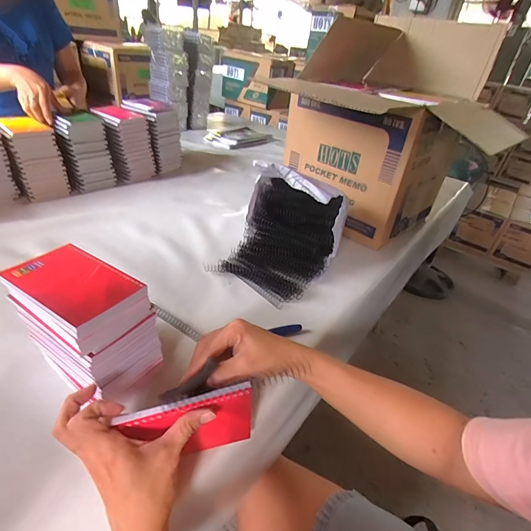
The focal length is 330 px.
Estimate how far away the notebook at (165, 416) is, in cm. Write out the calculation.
Opposite edges: (113, 427), (253, 389)
Actual size ≈ 14.2 cm
Size in the image = √((253 - 113)² + (427 - 389)²) = 145 px
Distance from the camera = focal length × actual size / size in the image = 330 × 14.2 / 145 = 32.3 cm
